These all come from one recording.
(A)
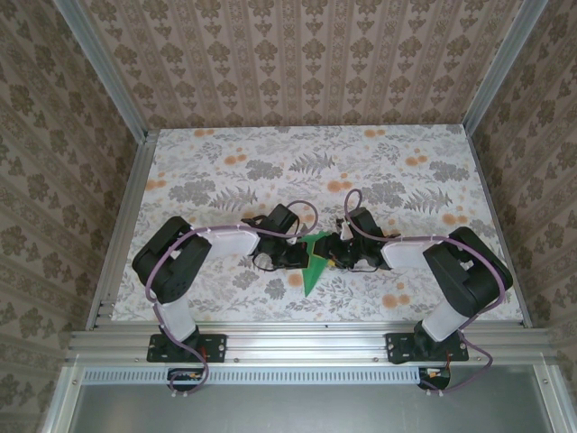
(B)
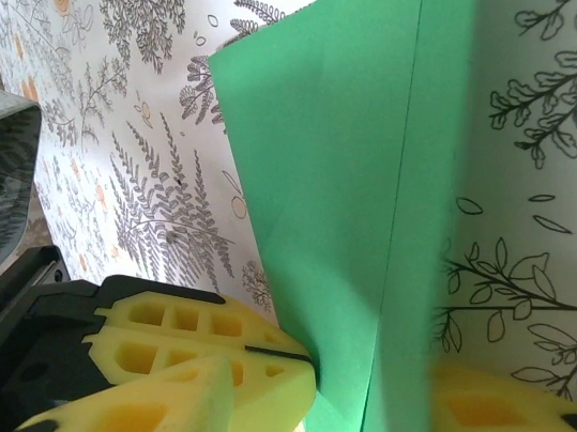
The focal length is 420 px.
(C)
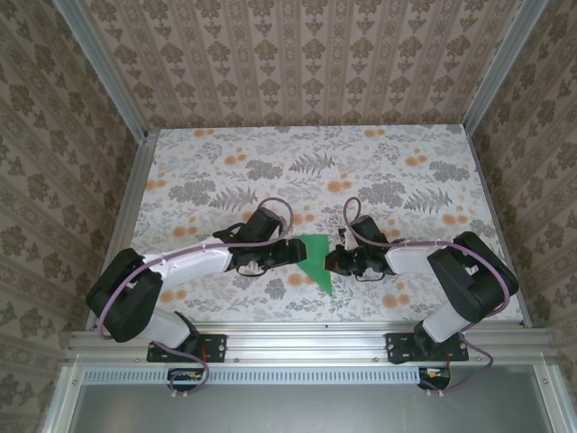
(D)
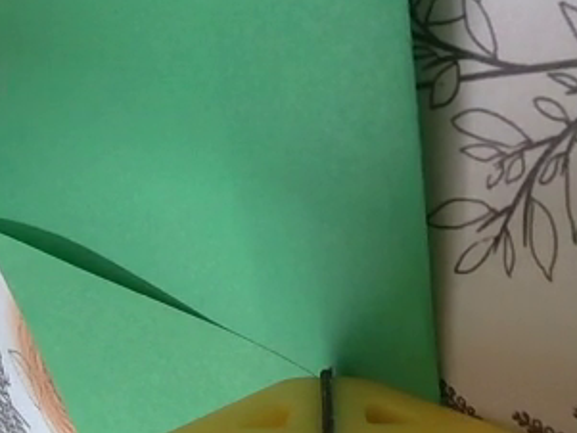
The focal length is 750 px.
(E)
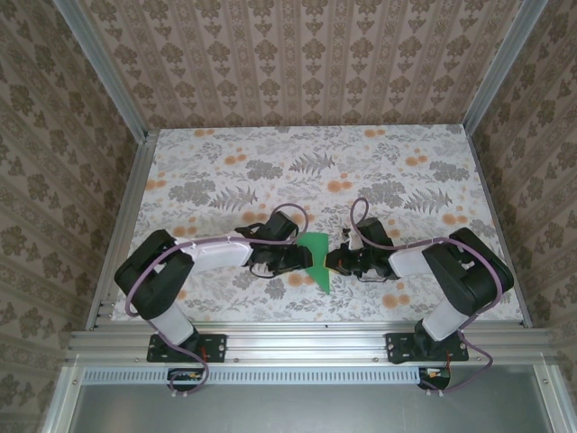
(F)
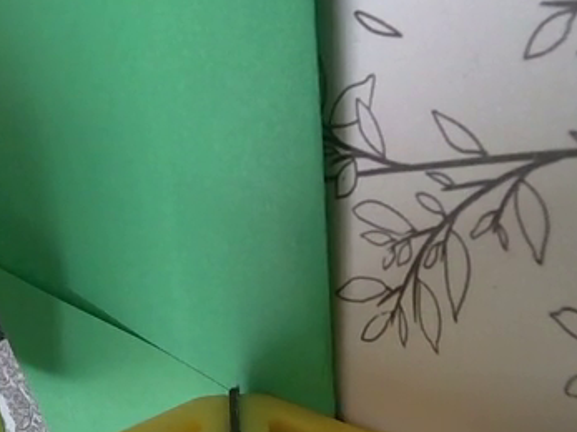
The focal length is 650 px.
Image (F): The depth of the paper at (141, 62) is 8 centimeters.
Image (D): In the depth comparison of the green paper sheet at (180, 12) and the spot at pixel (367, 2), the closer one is the spot at pixel (367, 2).
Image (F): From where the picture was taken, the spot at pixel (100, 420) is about 12 centimeters away.
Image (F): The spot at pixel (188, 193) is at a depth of 8 centimeters.
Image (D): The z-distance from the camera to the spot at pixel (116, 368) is 14 centimeters.
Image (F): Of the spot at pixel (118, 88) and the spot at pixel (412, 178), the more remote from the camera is the spot at pixel (118, 88).
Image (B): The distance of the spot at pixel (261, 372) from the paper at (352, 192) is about 6 centimeters.
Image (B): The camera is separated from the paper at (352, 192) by 9 centimeters.
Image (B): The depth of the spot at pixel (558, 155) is 6 centimeters.
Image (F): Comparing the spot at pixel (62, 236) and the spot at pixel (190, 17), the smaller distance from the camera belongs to the spot at pixel (190, 17).
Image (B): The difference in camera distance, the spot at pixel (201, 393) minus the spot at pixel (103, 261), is -27 centimeters.
